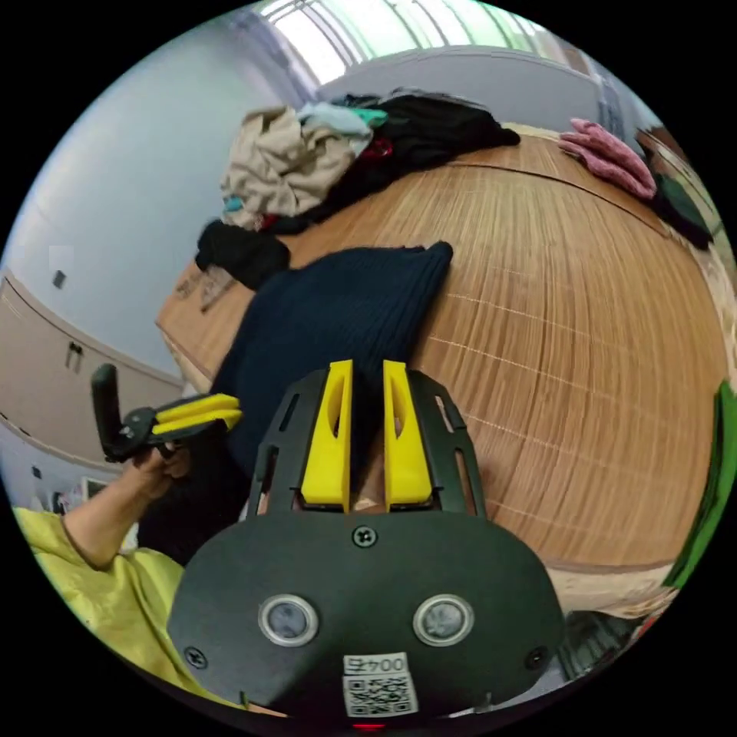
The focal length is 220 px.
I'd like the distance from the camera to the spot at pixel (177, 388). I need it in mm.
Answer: It's 1466 mm away.
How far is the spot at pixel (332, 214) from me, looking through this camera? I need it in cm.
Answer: Somewhere near 47.6 cm.
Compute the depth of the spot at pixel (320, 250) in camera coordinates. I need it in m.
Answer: Depth: 0.422 m.
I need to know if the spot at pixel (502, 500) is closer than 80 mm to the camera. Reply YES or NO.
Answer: NO
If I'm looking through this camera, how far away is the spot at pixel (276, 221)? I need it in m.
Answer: It's 0.526 m away.
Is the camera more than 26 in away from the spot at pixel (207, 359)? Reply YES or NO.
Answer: NO
